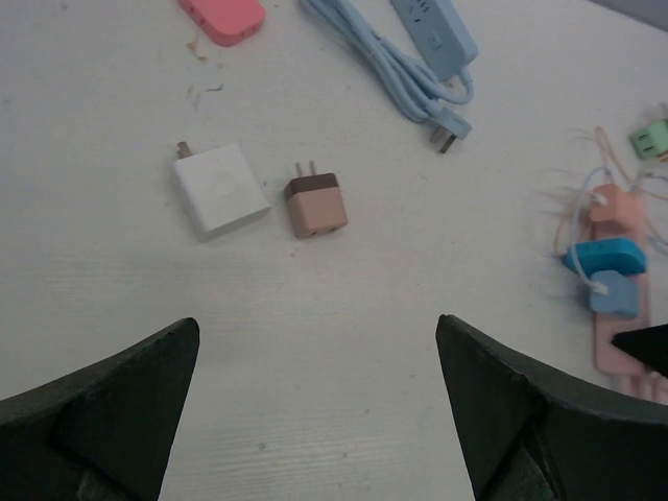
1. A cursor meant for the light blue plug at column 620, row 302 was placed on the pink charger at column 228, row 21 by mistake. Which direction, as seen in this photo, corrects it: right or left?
Right.
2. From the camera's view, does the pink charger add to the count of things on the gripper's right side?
No.
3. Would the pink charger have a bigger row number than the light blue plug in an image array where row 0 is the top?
No.
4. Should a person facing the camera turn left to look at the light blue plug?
Yes.
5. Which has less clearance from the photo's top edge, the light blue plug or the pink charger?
The pink charger.
